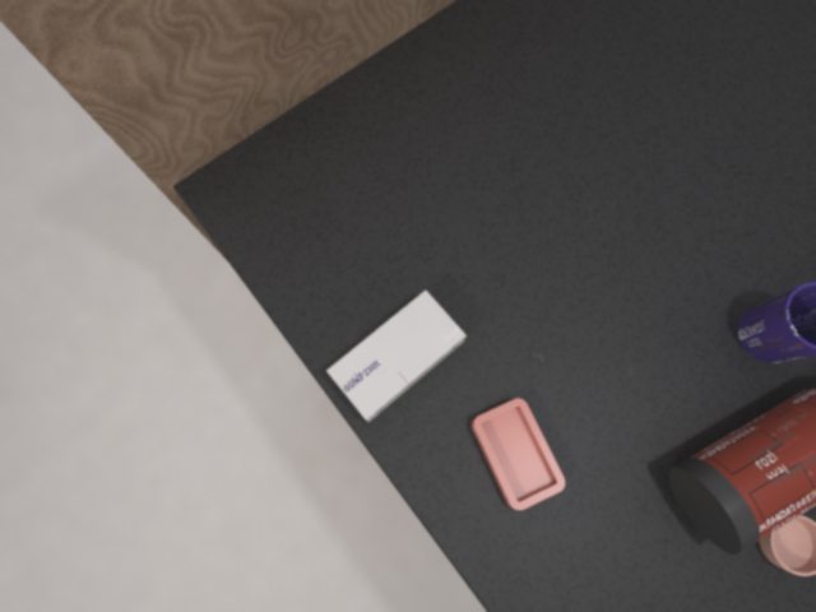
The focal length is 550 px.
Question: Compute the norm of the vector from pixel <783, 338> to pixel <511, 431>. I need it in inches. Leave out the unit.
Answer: 8.2

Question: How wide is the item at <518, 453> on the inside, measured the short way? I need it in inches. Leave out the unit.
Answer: 1.3

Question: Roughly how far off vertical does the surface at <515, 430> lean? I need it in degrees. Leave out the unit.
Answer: 90

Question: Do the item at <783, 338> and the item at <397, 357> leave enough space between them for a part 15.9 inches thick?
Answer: nope

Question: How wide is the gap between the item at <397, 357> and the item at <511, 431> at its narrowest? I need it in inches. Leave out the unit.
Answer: 2.0

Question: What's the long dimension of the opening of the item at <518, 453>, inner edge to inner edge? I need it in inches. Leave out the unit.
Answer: 2.5

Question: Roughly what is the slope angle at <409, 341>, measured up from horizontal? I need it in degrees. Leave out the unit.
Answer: 0

